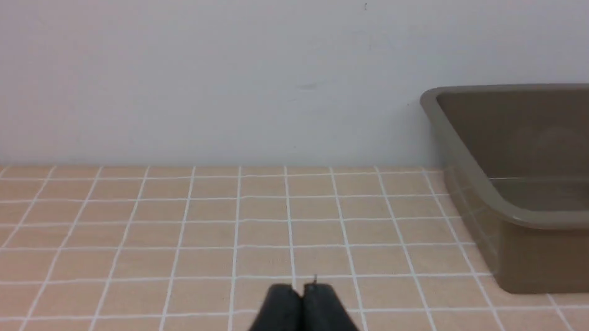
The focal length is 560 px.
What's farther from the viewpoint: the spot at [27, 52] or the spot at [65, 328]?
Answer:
spot at [27, 52]
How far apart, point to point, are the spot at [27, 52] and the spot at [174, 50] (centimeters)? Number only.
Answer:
13.5
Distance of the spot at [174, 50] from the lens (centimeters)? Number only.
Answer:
52.8
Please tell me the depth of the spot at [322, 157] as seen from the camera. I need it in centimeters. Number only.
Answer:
59.6
